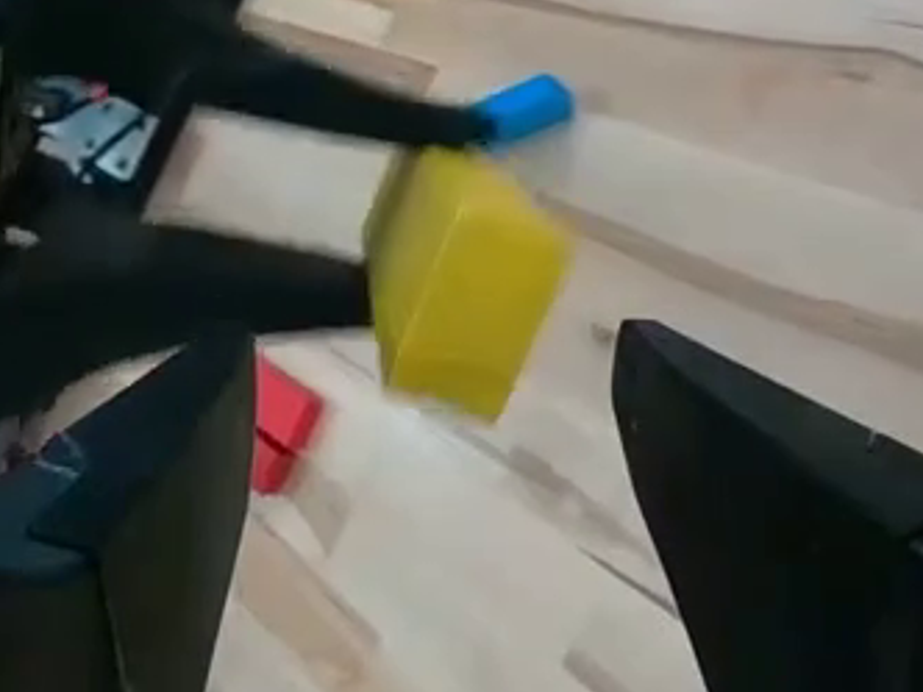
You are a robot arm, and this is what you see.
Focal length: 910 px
How far to the side of the end effector does the red block at [293, 404] lie? Reply in plain English.

Close to 5.4 centimeters to the left.

If the gripper moves 70 centimeters in the direction it points, is it still short of the red block at [293, 404], or not?

no

camera to the yellow block at [465, 248] distance pls
Reply in plain English.

The camera is 10.7 centimeters from the yellow block at [465, 248].

What's the left-right and up-down distance between where the gripper is pointing and the yellow block at [465, 248]? Reply in plain English.

It needs 0.0 centimeters to the right and 1.4 centimeters up.

